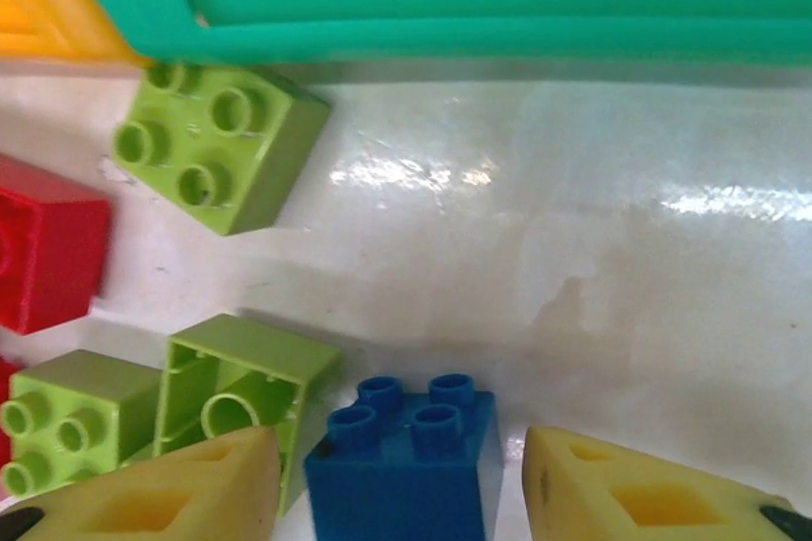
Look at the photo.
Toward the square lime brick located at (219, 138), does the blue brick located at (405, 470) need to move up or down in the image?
Up.
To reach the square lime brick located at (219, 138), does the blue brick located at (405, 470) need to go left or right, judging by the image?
Left.
